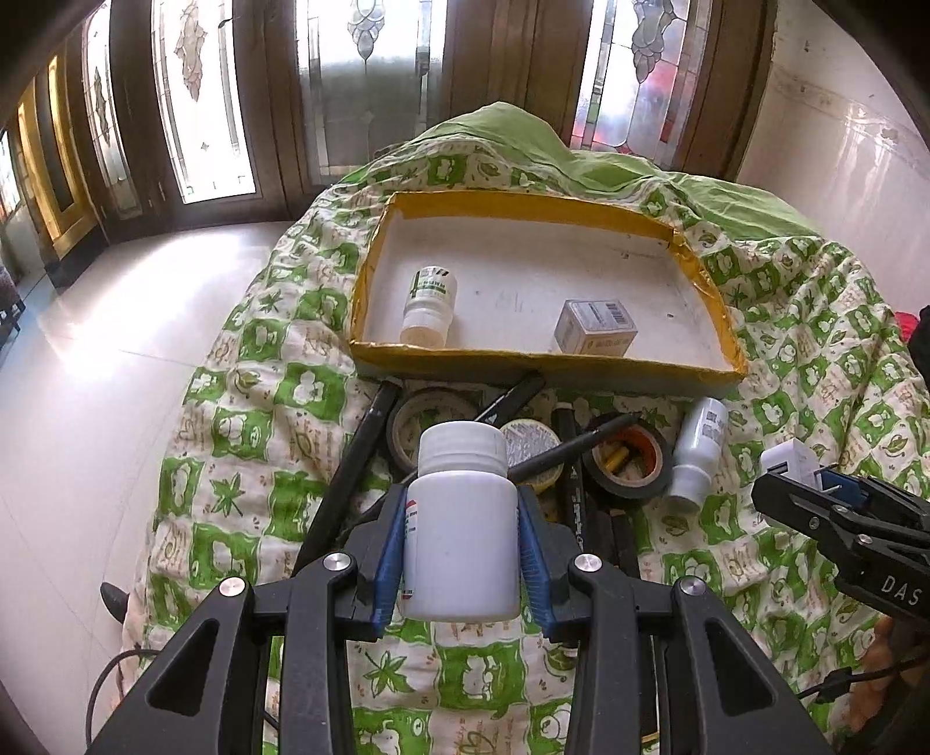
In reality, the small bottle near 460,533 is 3.2 centimetres wide.
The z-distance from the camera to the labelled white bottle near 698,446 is 18.5 centimetres.
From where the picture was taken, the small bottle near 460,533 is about 9.1 centimetres away.
